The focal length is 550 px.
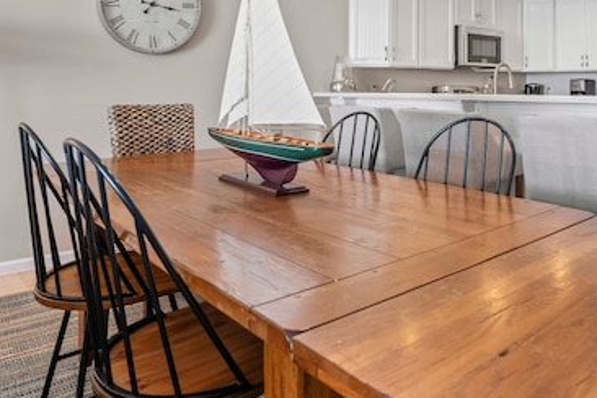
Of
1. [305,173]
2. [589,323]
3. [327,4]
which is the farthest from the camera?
[327,4]

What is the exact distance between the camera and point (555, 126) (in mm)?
2208

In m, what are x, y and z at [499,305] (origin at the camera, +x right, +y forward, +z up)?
(0.33, 0.86, -0.17)

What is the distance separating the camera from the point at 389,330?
2.65 ft

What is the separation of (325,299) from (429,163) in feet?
6.59

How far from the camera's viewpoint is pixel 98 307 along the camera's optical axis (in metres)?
1.27

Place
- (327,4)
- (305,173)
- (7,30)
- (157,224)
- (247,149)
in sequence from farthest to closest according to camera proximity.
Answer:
(327,4) → (7,30) → (305,173) → (247,149) → (157,224)

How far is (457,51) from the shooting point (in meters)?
5.17

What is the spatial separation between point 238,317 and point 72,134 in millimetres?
3018

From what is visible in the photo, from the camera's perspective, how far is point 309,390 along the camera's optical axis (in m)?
0.89

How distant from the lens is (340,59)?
473 centimetres

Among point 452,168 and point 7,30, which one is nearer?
point 452,168

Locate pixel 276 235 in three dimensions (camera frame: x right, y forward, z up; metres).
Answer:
(-0.05, 1.35, -0.09)

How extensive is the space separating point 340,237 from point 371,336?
531 millimetres

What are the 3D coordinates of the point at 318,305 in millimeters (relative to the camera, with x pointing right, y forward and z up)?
(37, 918, -173)

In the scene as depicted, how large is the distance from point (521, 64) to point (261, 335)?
583 cm

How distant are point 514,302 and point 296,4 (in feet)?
13.2

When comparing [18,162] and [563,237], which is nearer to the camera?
[563,237]

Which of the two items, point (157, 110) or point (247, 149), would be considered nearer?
point (247, 149)

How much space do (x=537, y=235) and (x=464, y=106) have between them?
92.2 inches

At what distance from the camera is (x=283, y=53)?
181 centimetres

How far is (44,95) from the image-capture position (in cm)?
356

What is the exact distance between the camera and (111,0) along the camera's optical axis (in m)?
3.64
